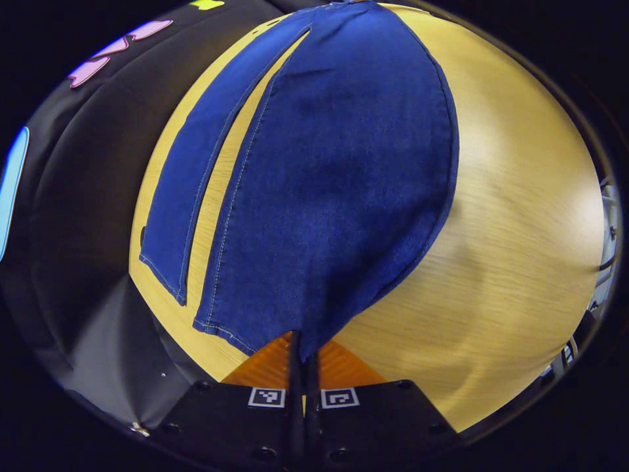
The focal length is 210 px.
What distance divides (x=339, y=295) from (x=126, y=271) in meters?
0.575

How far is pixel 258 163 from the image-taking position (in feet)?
0.552

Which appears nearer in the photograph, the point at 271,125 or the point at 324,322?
the point at 324,322

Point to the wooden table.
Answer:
(507, 229)

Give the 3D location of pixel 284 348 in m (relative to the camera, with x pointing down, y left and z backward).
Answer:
(0.074, 0.017, -0.105)

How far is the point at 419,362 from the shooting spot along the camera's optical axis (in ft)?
0.326

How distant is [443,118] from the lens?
0.096 metres

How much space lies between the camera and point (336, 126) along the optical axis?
13.3cm

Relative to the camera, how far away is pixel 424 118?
0.102 m

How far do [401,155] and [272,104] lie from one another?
14.5cm

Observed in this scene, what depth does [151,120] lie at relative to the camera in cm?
33.1

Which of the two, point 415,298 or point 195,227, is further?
point 195,227

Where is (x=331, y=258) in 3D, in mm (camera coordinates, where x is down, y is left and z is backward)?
(16, -11, -131)

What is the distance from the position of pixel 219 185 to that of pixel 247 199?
66mm

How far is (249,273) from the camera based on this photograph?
6.45 inches

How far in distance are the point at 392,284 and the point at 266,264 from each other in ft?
0.305

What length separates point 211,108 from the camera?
242 millimetres

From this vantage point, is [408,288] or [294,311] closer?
[408,288]
